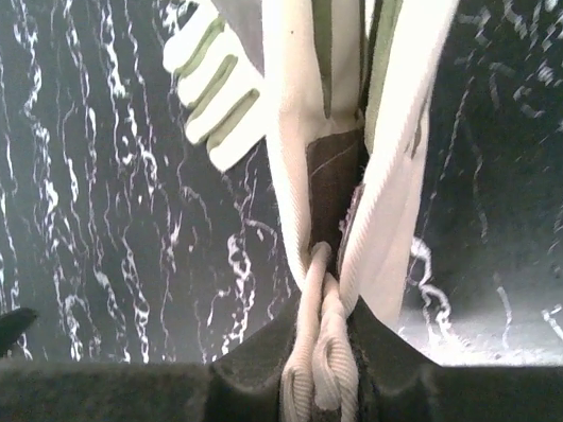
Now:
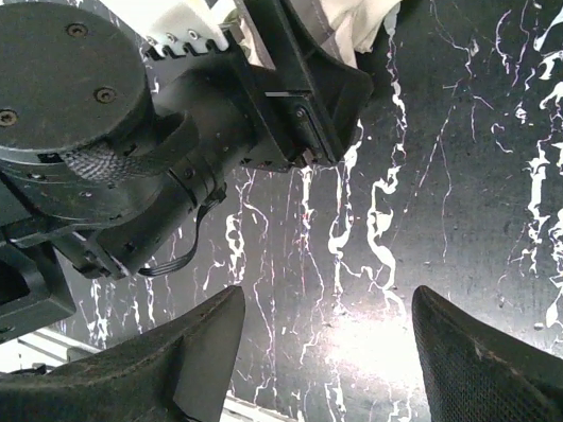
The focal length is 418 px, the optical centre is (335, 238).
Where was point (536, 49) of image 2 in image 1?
[552, 7]
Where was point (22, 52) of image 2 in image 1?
out of view
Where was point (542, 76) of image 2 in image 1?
[562, 32]
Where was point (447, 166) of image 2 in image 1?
[473, 141]
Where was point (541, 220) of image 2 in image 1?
out of view
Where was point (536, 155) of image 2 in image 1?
out of view
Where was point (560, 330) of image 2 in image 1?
out of view
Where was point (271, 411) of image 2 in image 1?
out of view
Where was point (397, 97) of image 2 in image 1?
hidden
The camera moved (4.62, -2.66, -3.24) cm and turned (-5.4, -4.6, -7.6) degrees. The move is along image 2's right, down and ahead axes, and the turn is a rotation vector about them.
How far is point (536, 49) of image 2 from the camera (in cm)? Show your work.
Match in image 1: (552, 7)
Lens distortion: small
With the camera's turn undone = (552, 7) rotated by (5.4, 4.6, 7.6) degrees = (646, -24)
Disparity in x = 646 - 536 = 110 px
Pixels from centre = 646 - 335 = 311 px
Depth = (focal length × move right - pixels from centre × move ahead) / disparity = (418 × 4.62 - 311 × (-3.24)) / 110 = (1931.16 - (-1007.64)) / 110 = 2938.8 / 110 = 26.7 cm
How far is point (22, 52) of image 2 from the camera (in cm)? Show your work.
Match in image 1: out of view, so can't triangulate
Depth by eye ≈ 12.5 cm
